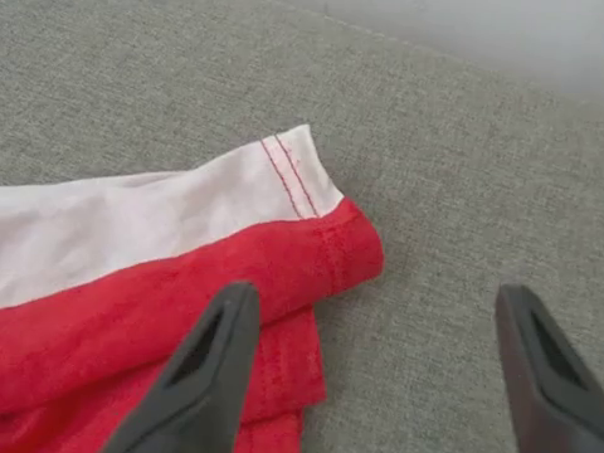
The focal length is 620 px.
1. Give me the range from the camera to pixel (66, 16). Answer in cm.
29.6
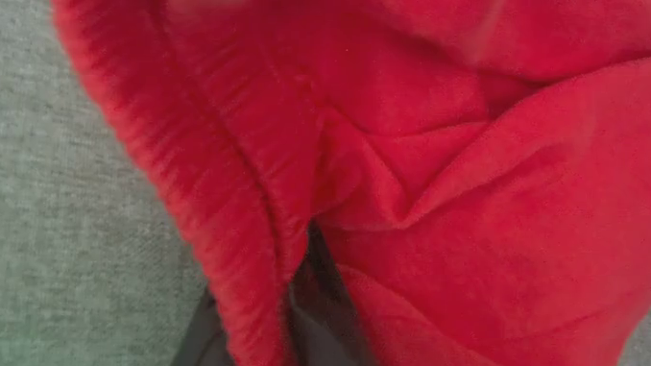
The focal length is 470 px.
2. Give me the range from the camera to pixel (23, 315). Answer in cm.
7.7
